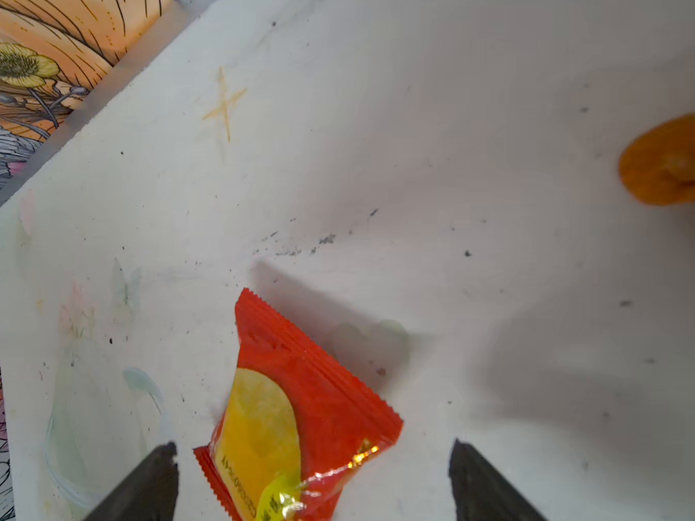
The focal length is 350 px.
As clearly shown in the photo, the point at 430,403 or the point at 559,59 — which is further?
the point at 430,403

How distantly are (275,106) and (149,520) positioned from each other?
0.479 feet

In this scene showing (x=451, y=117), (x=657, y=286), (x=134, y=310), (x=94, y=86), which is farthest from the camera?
(x=94, y=86)

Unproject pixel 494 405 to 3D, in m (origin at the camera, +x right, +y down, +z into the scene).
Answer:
(0.045, 0.043, 0.113)

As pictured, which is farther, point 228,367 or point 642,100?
point 228,367

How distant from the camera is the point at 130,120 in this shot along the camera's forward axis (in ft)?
0.729

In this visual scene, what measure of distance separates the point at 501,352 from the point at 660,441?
39 millimetres

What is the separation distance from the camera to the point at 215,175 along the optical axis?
179 mm

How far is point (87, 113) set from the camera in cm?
28.2

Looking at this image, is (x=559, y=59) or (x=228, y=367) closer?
(x=559, y=59)

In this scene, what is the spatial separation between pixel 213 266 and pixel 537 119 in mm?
154

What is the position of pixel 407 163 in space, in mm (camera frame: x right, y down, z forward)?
(20, -32, 125)

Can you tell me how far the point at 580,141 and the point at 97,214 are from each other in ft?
0.987

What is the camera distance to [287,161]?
0.153m

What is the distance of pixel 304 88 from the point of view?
0.147 m

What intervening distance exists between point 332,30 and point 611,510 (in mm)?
172

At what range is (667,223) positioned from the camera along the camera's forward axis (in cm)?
9.3

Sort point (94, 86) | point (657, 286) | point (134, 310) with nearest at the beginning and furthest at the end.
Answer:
point (657, 286)
point (134, 310)
point (94, 86)

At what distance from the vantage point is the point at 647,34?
0.094m

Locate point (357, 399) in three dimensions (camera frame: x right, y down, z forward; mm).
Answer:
(3, 44, 117)

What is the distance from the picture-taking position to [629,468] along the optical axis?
97 mm

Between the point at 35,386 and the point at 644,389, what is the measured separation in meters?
0.510

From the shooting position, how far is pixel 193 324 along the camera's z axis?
19.4 centimetres
